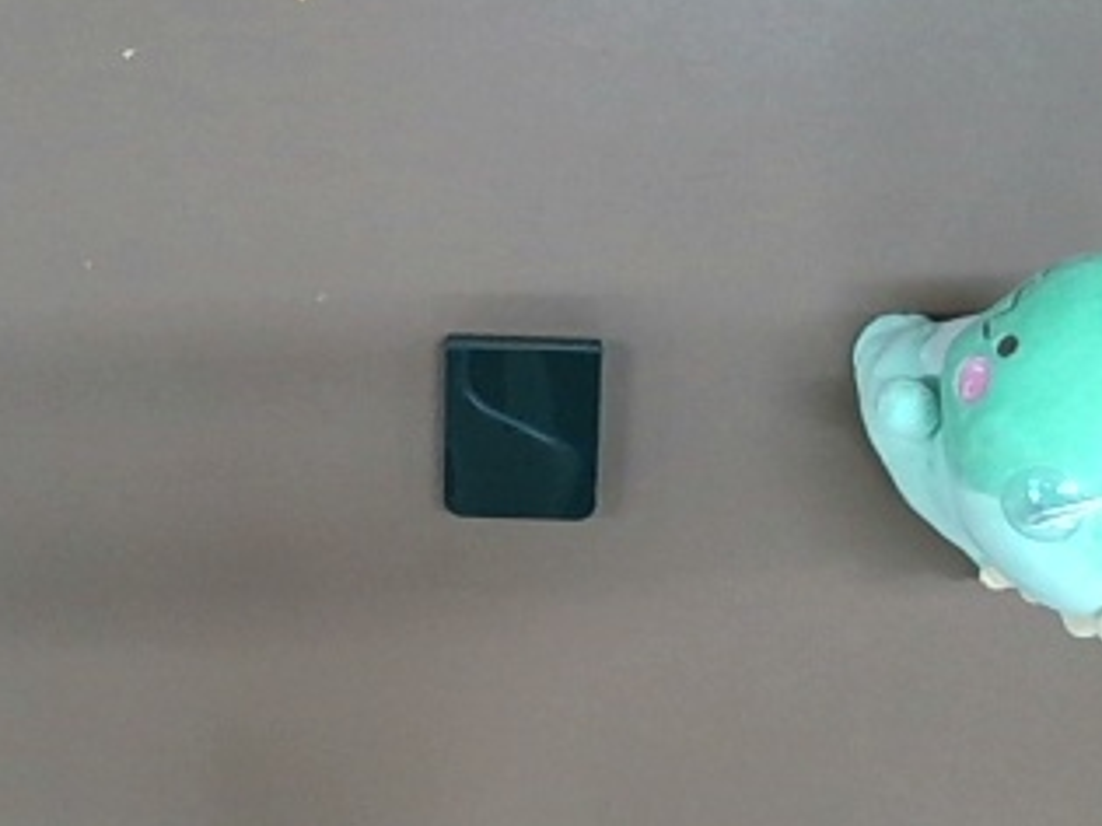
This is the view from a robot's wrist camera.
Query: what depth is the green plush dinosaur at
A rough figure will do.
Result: That's 44 cm.
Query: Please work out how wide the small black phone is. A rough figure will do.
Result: Just about 7 cm.
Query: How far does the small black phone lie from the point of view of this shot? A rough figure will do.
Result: Around 62 cm.
